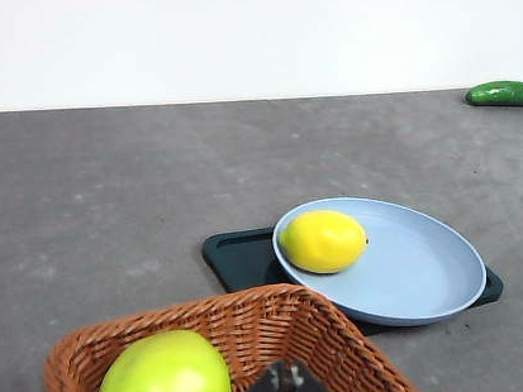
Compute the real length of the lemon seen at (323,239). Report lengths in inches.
About 3.2 inches.
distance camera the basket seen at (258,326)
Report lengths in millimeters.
About 416 millimeters.
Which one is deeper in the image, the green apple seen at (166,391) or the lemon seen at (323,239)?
The lemon.
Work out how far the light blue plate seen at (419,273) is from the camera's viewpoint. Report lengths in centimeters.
About 57.1 centimeters.
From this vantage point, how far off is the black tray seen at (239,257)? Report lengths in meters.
About 0.549 meters.
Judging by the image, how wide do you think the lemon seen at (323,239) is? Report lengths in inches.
About 2.2 inches.
